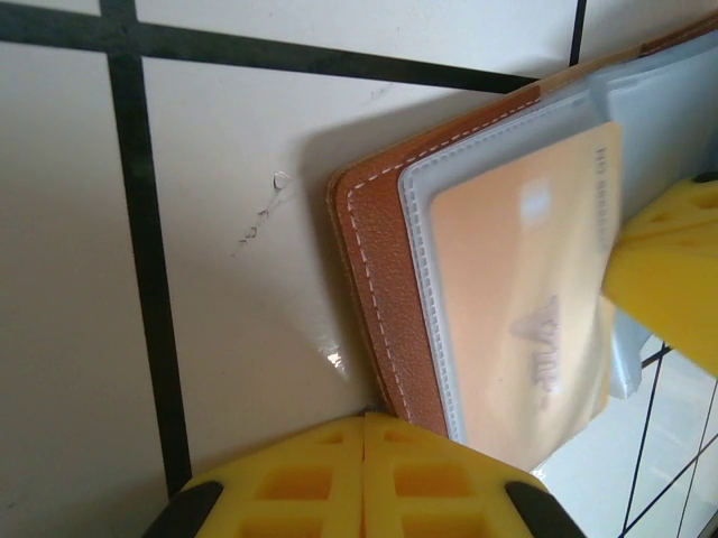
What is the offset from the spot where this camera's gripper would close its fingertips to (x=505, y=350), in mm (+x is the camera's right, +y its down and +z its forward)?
(32, -17, 5)

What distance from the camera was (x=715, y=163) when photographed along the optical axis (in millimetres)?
145

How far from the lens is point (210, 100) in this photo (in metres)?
0.06

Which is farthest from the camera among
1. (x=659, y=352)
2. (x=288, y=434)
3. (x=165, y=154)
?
(x=659, y=352)

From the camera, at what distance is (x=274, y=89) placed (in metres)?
0.07

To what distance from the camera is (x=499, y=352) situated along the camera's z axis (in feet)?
0.32

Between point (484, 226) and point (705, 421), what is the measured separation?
280mm

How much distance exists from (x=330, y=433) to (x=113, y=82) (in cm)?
6.4

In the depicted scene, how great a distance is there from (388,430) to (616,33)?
0.12 m

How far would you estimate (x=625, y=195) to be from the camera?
0.380 ft

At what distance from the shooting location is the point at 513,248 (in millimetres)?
92

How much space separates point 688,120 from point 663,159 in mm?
17

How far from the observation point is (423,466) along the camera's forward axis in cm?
7.0

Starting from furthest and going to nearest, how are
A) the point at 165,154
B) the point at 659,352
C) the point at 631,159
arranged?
the point at 659,352 > the point at 631,159 > the point at 165,154

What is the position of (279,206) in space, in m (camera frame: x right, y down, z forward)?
(-0.012, -0.010, 0.070)

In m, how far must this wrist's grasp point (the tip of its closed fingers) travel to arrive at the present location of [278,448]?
0.03

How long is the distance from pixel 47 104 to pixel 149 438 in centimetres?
4.7

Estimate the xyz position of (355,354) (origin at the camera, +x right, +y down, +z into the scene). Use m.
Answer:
(0.000, 0.016, 0.086)

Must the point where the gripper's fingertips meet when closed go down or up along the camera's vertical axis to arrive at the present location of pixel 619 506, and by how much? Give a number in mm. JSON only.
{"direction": "down", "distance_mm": 77}

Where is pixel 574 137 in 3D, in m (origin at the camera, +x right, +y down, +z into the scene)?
(0.047, -0.029, 0.095)

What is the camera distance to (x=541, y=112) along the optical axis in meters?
0.09

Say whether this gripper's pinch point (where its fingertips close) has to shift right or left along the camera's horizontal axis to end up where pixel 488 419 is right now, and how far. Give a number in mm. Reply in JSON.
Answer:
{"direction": "right", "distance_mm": 29}

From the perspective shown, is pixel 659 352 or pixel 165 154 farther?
pixel 659 352

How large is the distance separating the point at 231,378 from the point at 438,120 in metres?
0.06

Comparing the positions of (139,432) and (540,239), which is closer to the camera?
(139,432)

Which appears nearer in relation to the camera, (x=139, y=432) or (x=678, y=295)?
(x=139, y=432)

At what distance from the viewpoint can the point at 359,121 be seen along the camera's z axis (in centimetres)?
7.5
